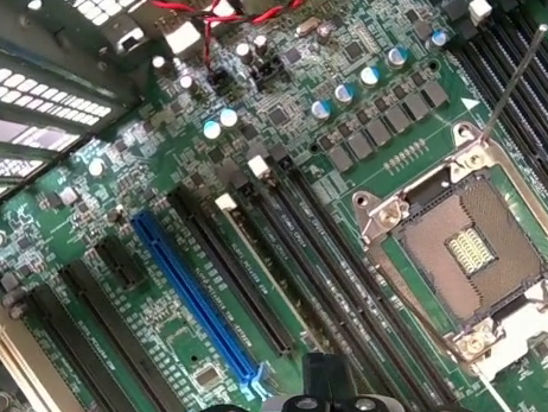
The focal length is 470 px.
The camera's distance to the surface at (89, 64) comes out to 18.1 centimetres.
As far as I can tell, the surface at (158, 80) is 21.8 centimetres from the camera.
Relative to the camera, the surface at (70, 324) sits at a depth of 22.2 centimetres.
The estimated depth of the surface at (267, 125) from the camera is 21.6 centimetres.
Seen from the camera, the surface at (38, 293) lies at a depth of 21.4 centimetres.
